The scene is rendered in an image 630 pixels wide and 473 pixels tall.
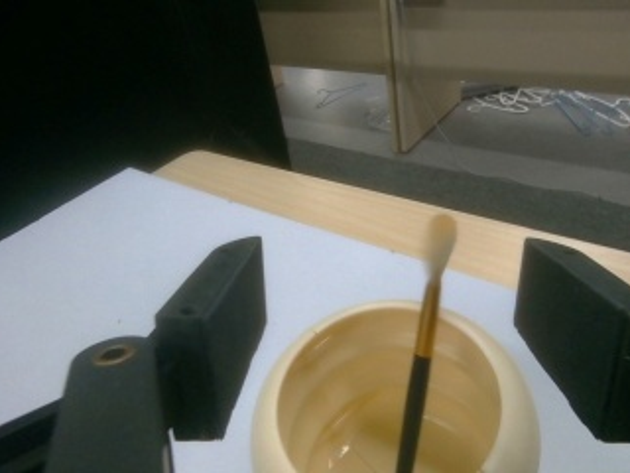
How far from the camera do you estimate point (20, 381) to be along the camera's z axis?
327 mm

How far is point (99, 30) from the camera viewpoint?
90.1 cm

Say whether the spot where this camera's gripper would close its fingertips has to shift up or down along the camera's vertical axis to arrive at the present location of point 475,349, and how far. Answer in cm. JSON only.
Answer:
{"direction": "down", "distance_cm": 3.7}

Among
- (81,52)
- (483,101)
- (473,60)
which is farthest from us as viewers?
(483,101)

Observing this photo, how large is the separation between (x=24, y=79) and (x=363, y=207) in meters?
0.709

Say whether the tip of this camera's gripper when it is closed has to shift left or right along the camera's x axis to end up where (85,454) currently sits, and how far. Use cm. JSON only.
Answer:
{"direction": "left", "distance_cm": 4.4}

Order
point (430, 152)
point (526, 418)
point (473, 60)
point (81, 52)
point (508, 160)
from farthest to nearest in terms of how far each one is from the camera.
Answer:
point (430, 152)
point (508, 160)
point (473, 60)
point (81, 52)
point (526, 418)

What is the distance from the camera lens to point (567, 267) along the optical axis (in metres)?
0.080

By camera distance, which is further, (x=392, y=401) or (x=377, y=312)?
(x=392, y=401)

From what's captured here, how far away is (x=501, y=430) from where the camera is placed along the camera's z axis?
0.132 metres

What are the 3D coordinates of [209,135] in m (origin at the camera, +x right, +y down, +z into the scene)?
(-0.290, -0.282, 1.219)

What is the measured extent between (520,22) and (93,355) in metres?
1.528

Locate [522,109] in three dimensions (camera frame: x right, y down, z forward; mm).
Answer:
(973, -595, 1921)

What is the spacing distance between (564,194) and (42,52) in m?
1.494

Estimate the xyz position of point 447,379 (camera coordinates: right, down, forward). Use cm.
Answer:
(6.0, 6.4, 18.7)

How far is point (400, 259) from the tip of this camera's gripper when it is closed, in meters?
0.241

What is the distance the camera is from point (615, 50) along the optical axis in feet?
3.818

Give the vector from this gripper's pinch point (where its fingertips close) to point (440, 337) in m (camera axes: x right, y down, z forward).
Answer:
(0.034, 0.036, 0.065)

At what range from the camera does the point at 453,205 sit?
1.481 m

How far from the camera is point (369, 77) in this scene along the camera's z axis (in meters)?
2.542

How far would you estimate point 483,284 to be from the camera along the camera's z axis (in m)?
0.308

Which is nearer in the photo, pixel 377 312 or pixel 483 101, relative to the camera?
pixel 377 312

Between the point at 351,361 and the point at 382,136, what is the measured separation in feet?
6.097

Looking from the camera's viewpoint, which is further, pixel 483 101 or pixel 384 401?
pixel 483 101

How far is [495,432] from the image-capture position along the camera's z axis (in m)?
0.135

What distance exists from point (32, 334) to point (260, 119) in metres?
1.076

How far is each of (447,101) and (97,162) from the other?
155.0 centimetres
